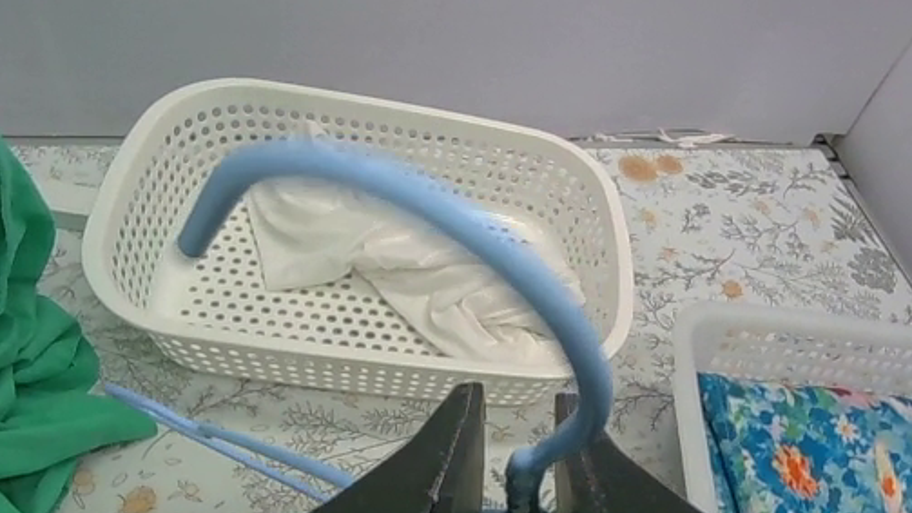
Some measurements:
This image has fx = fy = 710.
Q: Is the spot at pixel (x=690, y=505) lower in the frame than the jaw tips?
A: yes
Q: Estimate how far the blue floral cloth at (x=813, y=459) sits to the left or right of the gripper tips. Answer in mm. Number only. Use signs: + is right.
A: 197
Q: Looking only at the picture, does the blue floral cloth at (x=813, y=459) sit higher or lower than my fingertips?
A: lower
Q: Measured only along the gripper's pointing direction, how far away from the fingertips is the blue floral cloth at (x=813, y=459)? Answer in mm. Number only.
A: 158
